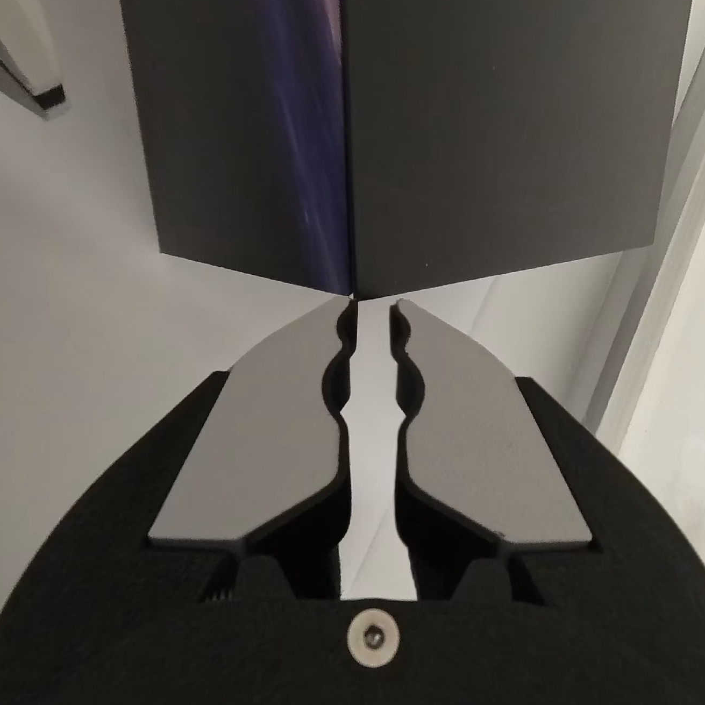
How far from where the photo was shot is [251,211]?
18.1cm

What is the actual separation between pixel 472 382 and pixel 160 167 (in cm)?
24.8

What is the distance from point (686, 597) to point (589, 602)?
0.013m

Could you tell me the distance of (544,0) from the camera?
160mm

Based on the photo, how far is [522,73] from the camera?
16.3 cm

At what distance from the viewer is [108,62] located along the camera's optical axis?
258 mm

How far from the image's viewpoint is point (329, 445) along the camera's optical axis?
7.9 cm

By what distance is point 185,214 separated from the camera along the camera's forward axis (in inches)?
9.69

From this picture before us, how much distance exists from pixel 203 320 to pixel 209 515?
28.2 cm

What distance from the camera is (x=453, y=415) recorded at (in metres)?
0.084

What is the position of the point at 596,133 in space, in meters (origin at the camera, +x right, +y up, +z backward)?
(0.125, 0.112, -0.207)

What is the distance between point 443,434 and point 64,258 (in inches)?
10.87

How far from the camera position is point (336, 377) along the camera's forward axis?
9.7 centimetres

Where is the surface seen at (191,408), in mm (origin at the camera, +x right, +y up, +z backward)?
(-31, -11, -88)

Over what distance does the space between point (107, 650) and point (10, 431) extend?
11.10 inches

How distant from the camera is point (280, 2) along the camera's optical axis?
0.436 ft

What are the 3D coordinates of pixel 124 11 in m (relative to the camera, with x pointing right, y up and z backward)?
(-0.129, 0.197, -0.252)
